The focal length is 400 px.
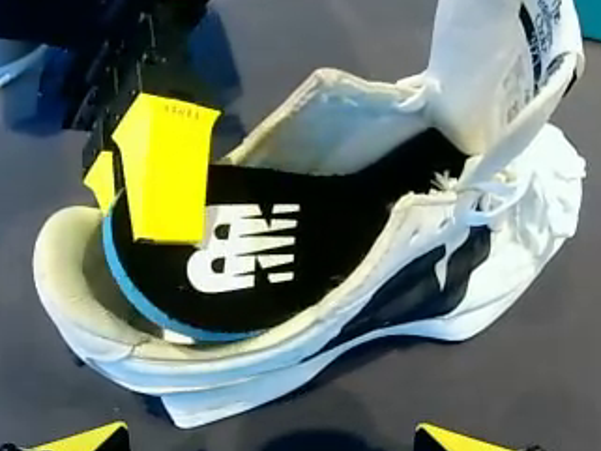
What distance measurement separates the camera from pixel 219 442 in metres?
0.175

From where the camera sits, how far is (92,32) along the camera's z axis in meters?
0.131

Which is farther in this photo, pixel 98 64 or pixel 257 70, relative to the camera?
pixel 257 70

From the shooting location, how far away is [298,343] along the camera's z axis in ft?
0.383

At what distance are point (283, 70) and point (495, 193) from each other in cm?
23.4

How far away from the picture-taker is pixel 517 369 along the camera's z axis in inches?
7.42

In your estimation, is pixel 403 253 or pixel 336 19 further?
pixel 336 19

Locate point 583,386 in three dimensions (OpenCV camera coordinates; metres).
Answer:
(0.176, 0.088, 0.180)

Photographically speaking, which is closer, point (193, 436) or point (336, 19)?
point (193, 436)

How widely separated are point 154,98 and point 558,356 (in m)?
0.242

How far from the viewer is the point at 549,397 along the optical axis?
17.9cm

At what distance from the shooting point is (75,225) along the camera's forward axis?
4.29 inches

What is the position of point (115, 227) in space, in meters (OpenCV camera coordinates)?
(-0.050, -0.001, 0.099)

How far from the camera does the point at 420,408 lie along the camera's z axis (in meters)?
0.181

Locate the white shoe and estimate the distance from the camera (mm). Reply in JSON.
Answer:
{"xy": [399, 266], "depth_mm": 118}

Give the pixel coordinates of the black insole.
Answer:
(266,259)

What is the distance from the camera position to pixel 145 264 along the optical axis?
0.100m

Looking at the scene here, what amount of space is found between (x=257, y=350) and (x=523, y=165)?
11.8cm

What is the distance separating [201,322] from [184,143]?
0.050 m
